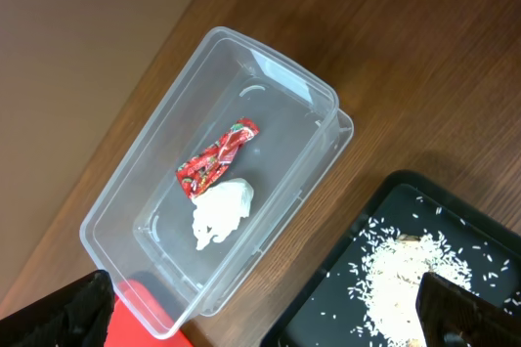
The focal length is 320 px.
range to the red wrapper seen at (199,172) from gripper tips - 36 centimeters
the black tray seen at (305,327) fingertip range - 32 centimeters
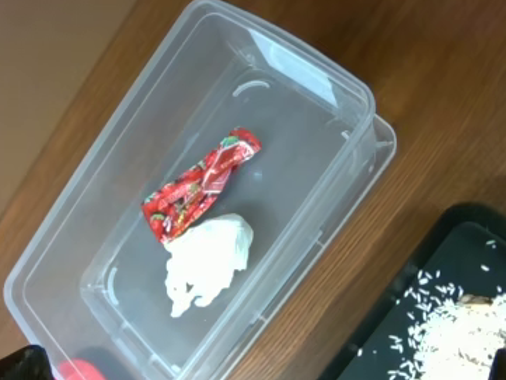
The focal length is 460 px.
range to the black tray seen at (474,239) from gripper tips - 31 centimeters
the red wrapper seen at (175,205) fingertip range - 36 centimeters
